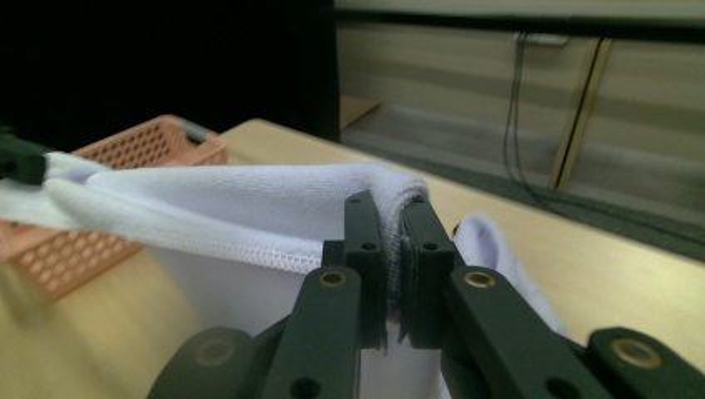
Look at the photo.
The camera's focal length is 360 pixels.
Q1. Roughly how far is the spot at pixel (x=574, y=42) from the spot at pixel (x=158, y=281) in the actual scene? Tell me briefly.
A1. ~54.3 inches

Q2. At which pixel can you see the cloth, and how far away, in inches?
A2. (x=225, y=203), 5.5 inches

